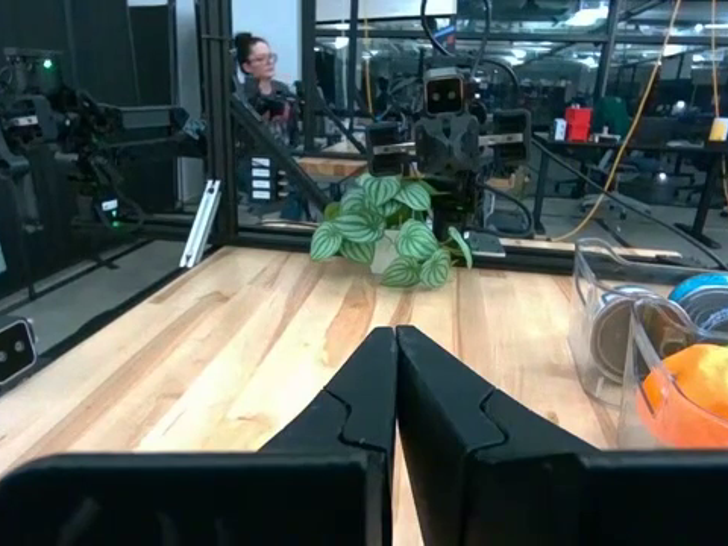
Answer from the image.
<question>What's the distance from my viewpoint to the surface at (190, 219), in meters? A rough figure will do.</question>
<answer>0.84 meters</answer>
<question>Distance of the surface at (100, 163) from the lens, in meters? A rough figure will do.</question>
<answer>0.81 meters</answer>
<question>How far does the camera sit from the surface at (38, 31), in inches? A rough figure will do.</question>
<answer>102 inches</answer>
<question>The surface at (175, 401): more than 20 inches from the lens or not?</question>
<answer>No</answer>
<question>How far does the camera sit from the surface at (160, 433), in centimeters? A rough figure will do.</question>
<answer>37 centimeters</answer>
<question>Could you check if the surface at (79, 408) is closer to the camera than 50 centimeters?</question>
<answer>Yes</answer>
